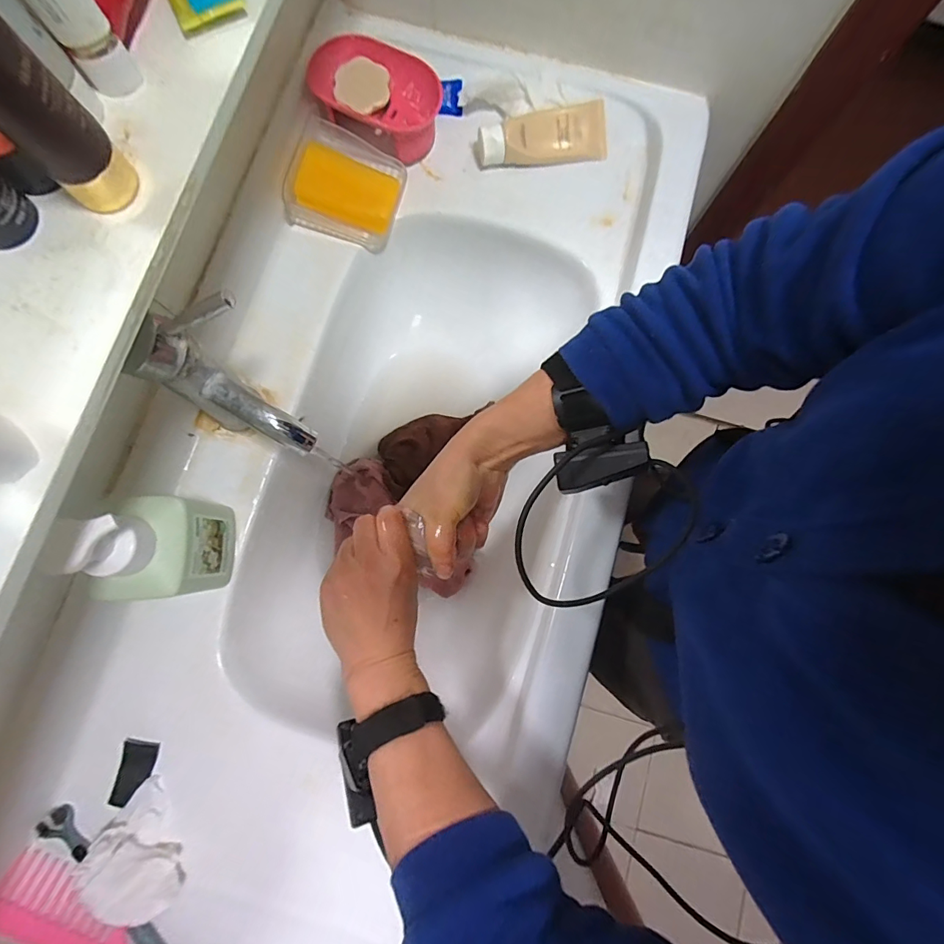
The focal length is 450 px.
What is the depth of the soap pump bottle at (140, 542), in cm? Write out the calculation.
Opposite edges: (43, 549), (235, 549)
Physical span: about 16.3 cm
Apparent span = 235 - 43 = 192 px
Depth = focal length * physical span / apparent span = 450 * 16.3 / 192 = 38.2 cm
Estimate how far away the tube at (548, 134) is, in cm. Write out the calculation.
Opposite edges: (475, 142), (606, 129)
Physical span: about 15.7 cm
Apparent span = sqrt((606 - 475)^2 + (142 - 129)^2) = 132 px
Depth = focal length * physical span / apparent span = 450 * 15.7 / 132 = 53.5 cm
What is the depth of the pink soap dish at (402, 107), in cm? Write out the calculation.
Opposite edges: (310, 58), (435, 134)
Physical span: about 17.1 cm
Apparent span = sqrt((435 - 310)^2 + (134 - 58)^2) = 146 px
Depth = focal length * physical span / apparent span = 450 * 17.1 / 146 = 52.7 cm
